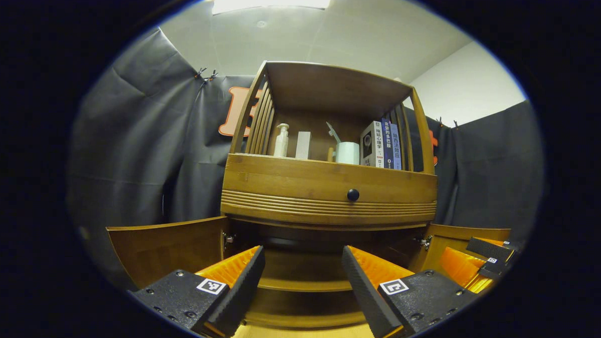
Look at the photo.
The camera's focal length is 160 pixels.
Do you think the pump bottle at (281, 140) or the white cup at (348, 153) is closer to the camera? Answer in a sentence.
That would be the white cup.
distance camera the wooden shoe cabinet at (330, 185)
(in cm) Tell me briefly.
Approximately 32 centimetres.
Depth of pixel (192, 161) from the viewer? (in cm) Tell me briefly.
Around 66 centimetres.
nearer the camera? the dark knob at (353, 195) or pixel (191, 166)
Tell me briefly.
The dark knob at (353, 195), by the look of it.
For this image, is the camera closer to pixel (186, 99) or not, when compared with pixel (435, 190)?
No.
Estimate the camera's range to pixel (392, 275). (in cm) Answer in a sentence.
Pixel (392, 275) sits about 7 centimetres away.
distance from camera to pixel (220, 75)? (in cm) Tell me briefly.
Depth: 80 centimetres.
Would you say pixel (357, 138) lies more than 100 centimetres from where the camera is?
No.
